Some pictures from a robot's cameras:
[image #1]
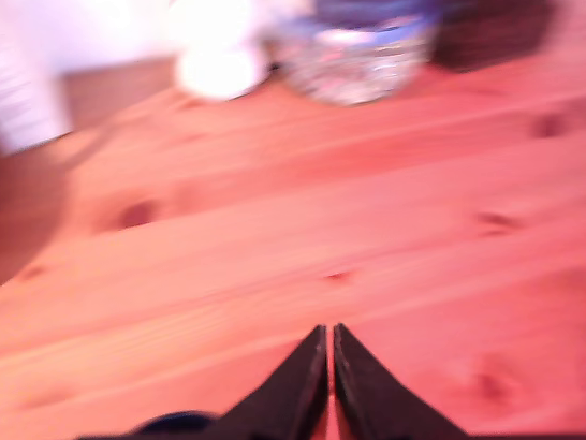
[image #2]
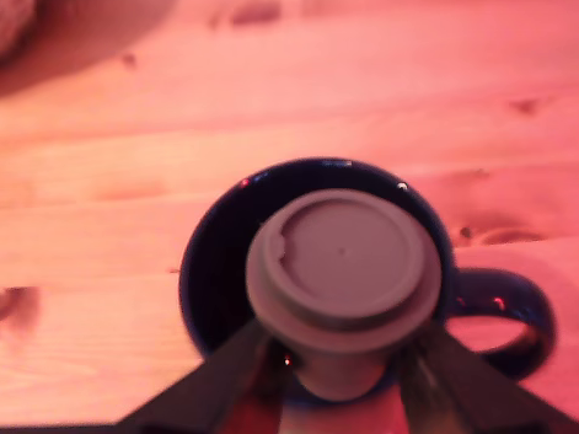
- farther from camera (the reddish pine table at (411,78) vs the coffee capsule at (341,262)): the reddish pine table
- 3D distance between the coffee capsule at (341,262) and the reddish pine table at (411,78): 0.272 m
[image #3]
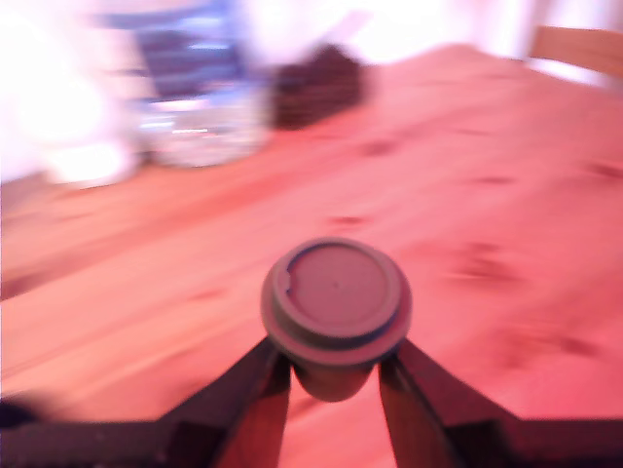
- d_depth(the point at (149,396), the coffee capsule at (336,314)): 0.216 m
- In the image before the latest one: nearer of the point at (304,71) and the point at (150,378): the point at (150,378)
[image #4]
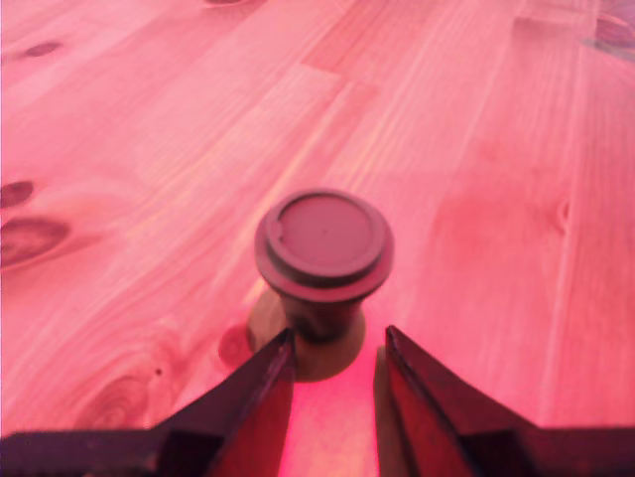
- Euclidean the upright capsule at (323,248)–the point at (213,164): 0.095 m
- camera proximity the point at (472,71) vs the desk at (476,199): the desk at (476,199)
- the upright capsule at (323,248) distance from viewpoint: 0.105 m
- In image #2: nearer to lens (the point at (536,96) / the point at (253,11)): the point at (536,96)
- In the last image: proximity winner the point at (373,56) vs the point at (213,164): the point at (213,164)
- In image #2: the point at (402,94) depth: 0.337 m
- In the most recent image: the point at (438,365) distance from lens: 0.103 m
